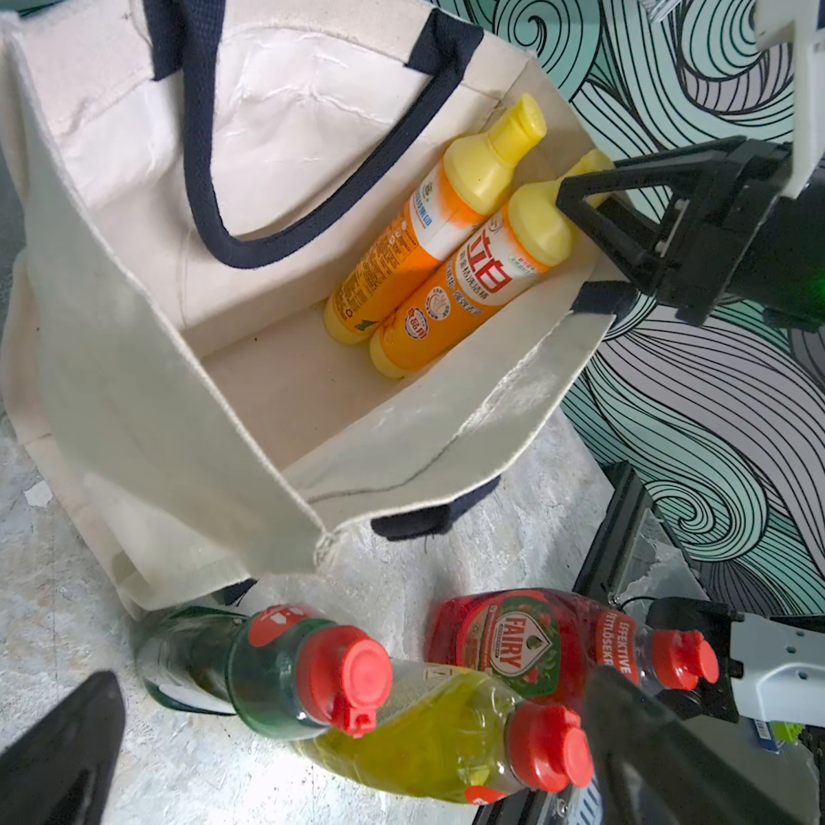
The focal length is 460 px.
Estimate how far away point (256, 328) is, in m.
0.40
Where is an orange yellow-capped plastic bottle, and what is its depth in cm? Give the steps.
Pixel: (459, 193)
Endpoints: (409, 198), (462, 241)
Span in the image = sqrt((462 - 409)^2 + (241 - 198)^2) = 68 px
True span: about 5.1 cm
Distance = focal length * true span / span in the image = 460 * 5.1 / 68 = 34.5 cm
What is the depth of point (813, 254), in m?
0.22
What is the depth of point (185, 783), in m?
0.29
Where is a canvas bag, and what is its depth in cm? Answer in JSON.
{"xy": [216, 436], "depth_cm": 12.3}
